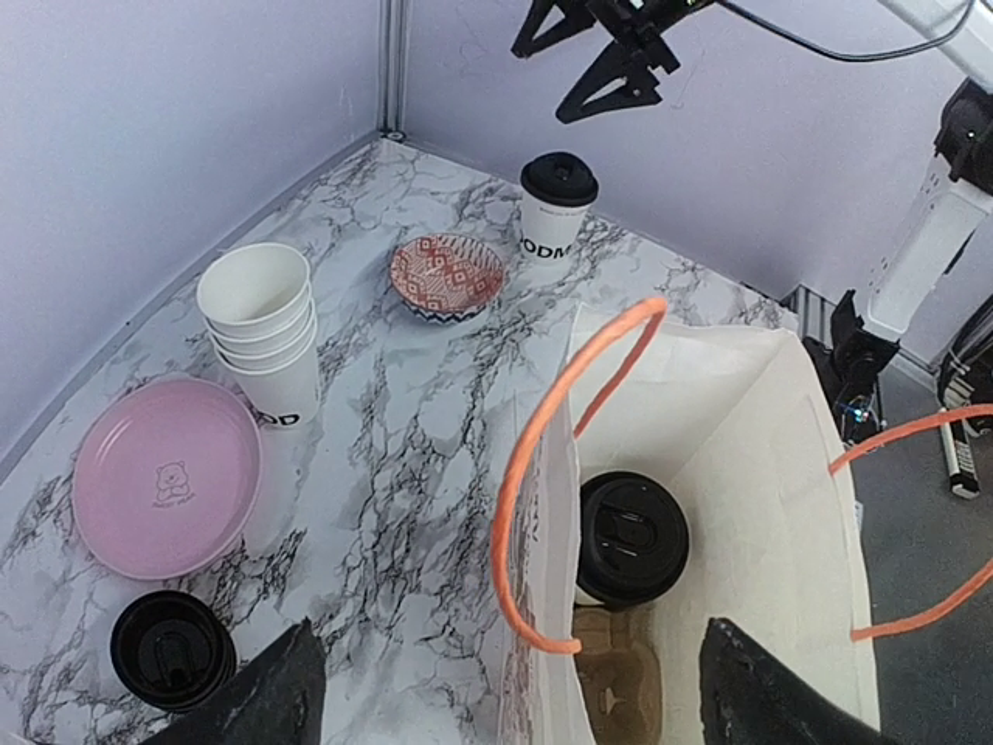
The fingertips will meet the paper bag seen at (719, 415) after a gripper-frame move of 123 millimetres right, 51 millimetres down and 194 millimetres forward.
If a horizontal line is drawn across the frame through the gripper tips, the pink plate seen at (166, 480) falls above it.
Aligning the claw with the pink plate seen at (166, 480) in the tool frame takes 313 millimetres left and 163 millimetres down.
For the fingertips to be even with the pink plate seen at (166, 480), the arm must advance 268 millimetres.
